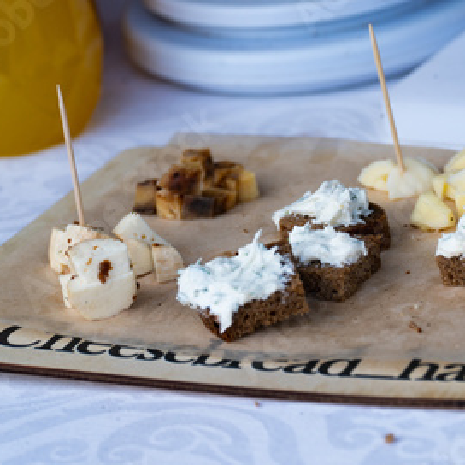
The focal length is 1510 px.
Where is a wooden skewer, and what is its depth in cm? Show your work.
Pixel: (387, 100)
Endpoints: (370, 24), (402, 171)
Apparent size = sqrt((402 - 370)^2 + (171 - 24)^2) = 150 px
Real size: about 6.4 cm
Distance from the camera = focal length * real size / apparent size = 1510 * 6.4 / 150 = 64.4 cm
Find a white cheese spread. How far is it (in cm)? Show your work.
Pixel: (235, 281)
Endpoints: (178, 300), (289, 262)
Apparent size = sqrt((289 - 178)^2 + (300 - 262)^2) = 117 px
Real size: about 4.5 cm
Distance from the camera = focal length * real size / apparent size = 1510 * 4.5 / 117 = 58.1 cm
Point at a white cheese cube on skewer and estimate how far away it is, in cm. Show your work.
Pixel: (101, 296)
Endpoints: (65, 300), (134, 291)
Apparent size = sqrt((134 - 65)^2 + (300 - 291)^2) = 70 px
Real size: about 2.7 cm
Distance from the camera = focal length * real size / apparent size = 1510 * 2.7 / 70 = 58.2 cm
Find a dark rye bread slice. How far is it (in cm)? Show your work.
Pixel: (354, 229)
Endpoints: (279, 224), (388, 226)
Apparent size = sqrt((388 - 279)^2 + (226 - 224)^2) = 109 px
Real size: about 4.6 cm
Distance from the camera = focal length * real size / apparent size = 1510 * 4.6 / 109 = 63.7 cm
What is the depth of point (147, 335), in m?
0.58
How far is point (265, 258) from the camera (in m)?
0.59
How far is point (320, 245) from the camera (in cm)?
60.2
